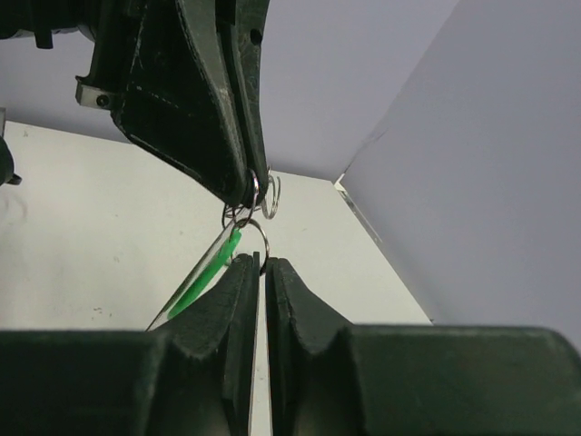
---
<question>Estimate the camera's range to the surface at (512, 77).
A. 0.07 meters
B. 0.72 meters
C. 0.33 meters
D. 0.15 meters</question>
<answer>B</answer>
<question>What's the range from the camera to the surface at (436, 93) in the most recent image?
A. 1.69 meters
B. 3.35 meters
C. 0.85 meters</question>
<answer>C</answer>
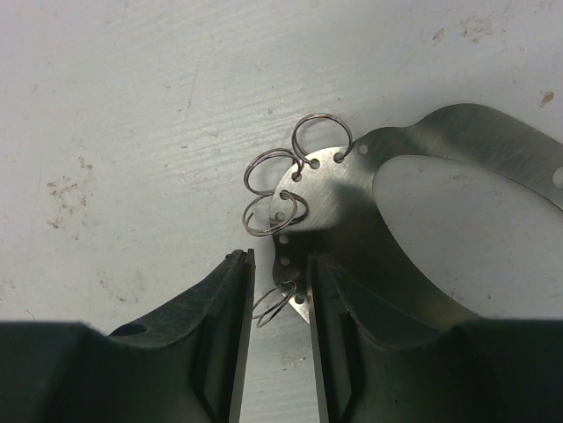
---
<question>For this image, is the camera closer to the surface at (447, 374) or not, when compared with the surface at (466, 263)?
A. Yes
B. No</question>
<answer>A</answer>
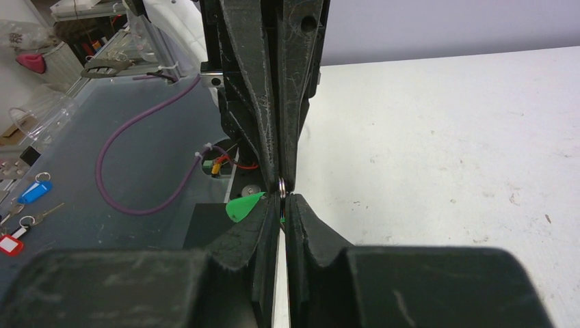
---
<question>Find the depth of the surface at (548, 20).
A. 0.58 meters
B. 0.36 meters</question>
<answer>A</answer>
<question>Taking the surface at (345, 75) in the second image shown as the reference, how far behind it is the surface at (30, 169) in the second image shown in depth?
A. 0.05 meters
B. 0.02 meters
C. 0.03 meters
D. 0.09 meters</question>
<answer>C</answer>
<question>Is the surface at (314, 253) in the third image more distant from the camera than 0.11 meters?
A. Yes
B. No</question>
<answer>B</answer>
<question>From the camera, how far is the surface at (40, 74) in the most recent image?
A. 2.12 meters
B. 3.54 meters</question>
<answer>A</answer>
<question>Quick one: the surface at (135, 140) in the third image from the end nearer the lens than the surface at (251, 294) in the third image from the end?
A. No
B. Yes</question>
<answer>A</answer>
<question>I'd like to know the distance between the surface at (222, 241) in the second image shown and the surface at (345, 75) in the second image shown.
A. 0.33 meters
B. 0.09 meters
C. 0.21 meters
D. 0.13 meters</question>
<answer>B</answer>
